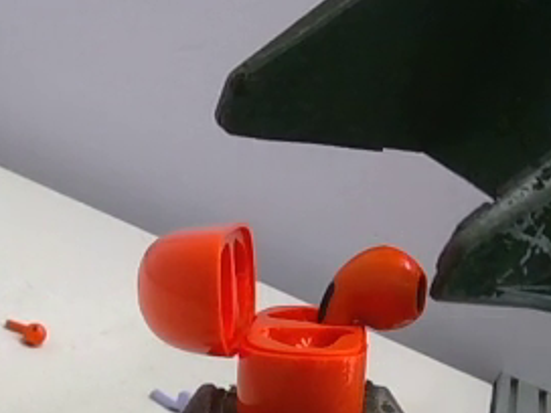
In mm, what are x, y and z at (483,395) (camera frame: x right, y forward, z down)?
(190, 705, 173)

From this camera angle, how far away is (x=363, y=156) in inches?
30.24

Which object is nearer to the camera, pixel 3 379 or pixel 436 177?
pixel 3 379

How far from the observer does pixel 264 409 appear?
0.119m

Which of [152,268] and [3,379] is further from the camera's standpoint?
[3,379]

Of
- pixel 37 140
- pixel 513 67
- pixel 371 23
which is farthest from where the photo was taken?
pixel 37 140

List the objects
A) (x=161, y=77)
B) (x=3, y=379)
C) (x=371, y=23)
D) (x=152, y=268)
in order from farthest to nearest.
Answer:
(x=161, y=77)
(x=3, y=379)
(x=371, y=23)
(x=152, y=268)

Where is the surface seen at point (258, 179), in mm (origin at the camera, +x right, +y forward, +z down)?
(-17, 803, -25)

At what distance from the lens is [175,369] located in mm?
580

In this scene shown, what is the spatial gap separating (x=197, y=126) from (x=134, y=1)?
0.437 feet

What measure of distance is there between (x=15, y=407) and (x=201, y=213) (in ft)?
1.230

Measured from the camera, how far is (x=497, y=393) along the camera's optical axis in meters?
0.724

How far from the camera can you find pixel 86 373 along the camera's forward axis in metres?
0.539

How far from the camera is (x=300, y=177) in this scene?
31.12 inches

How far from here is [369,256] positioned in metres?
0.142

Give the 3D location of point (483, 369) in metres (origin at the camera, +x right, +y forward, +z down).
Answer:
(0.209, 0.777, 0.164)

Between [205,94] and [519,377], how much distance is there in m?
0.419

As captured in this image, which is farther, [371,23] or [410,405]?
[410,405]

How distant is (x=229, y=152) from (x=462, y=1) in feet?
1.994

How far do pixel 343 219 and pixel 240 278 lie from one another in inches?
25.78

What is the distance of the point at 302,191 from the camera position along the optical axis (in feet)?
2.600

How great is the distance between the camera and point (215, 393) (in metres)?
0.134

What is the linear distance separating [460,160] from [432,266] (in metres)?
0.560
